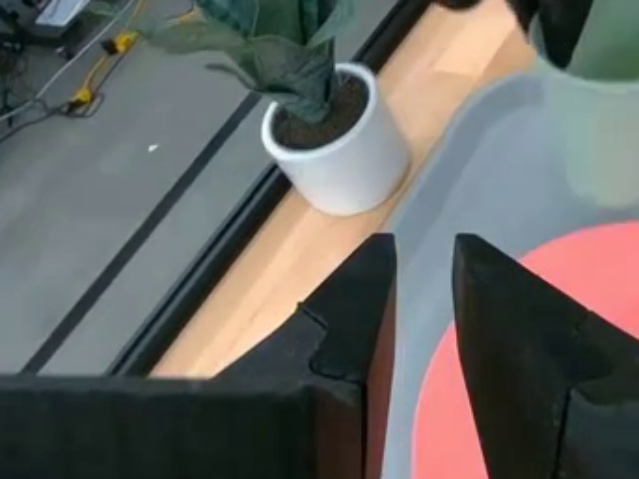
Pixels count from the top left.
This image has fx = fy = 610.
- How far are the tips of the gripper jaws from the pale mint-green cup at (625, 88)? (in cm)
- Looks like 18.6 centimetres.
